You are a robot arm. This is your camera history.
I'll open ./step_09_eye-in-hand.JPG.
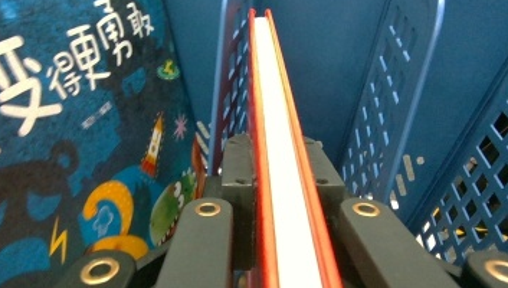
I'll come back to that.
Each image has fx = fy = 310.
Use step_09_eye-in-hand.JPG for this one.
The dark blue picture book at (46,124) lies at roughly 128 millimetres from the camera.
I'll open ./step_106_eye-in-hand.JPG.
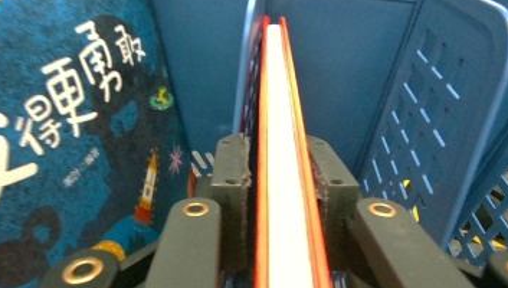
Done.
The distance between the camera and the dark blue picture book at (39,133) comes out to 105 millimetres.
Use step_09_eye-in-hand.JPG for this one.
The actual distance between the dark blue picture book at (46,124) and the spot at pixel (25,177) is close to 23 millimetres.
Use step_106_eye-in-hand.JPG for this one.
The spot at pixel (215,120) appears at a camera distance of 223 millimetres.
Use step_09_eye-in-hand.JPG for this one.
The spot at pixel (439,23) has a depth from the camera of 118 millimetres.
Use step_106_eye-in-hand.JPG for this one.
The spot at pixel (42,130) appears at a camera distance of 106 millimetres.
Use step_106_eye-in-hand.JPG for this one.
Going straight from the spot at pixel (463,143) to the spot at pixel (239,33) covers 126 millimetres.
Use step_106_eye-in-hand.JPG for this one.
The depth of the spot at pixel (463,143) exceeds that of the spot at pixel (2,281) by 21 millimetres.
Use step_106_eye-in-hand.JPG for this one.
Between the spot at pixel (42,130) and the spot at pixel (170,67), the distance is 106 millimetres.
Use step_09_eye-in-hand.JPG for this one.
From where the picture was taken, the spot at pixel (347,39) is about 207 millimetres away.
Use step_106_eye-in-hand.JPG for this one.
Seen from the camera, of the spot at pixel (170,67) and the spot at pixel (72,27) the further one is the spot at pixel (170,67).
